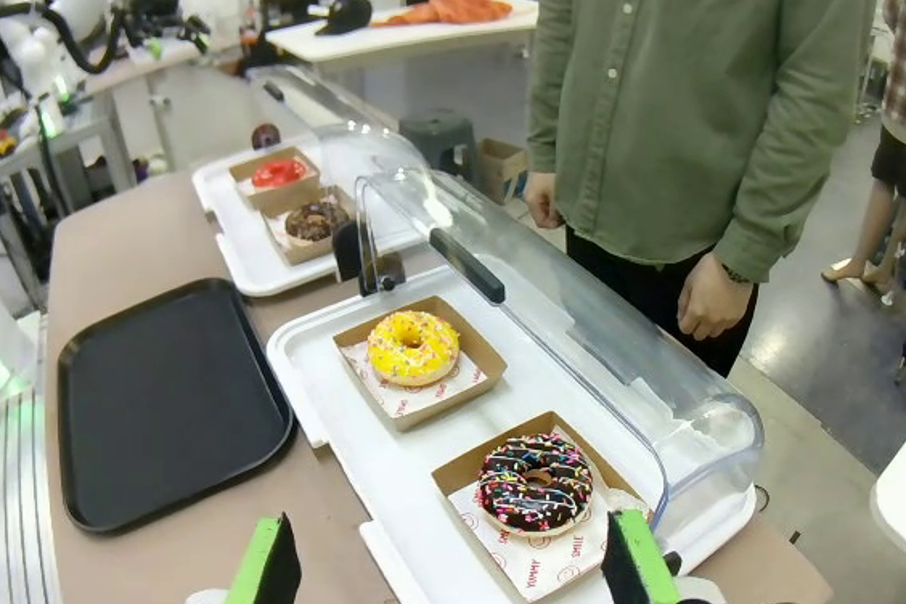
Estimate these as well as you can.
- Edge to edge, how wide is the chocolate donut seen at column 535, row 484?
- ~92 mm
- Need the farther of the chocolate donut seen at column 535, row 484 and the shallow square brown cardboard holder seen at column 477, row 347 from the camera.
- the shallow square brown cardboard holder
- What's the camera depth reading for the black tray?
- ~568 mm
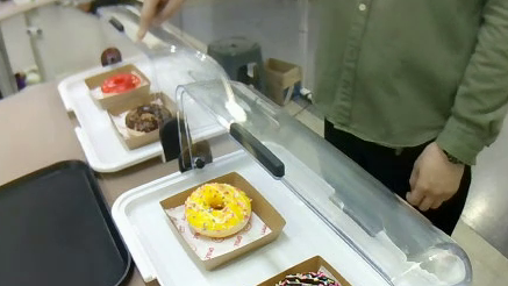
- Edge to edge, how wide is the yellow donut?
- ~91 mm
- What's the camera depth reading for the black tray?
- ~566 mm
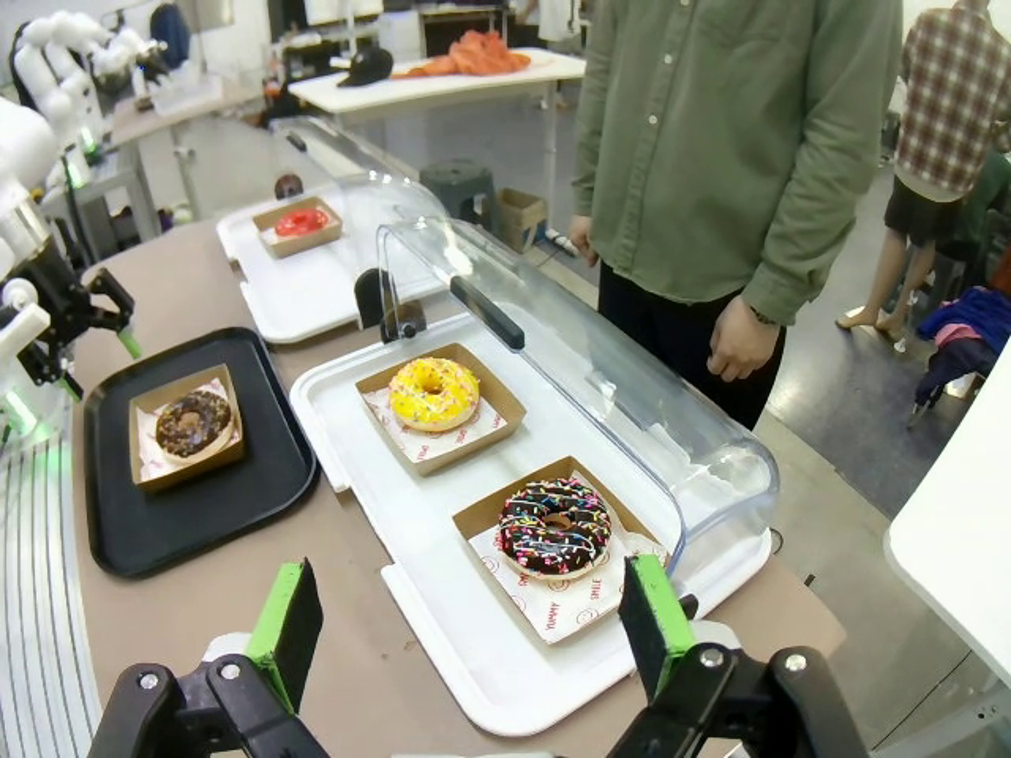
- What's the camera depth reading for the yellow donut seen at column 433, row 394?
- ~596 mm
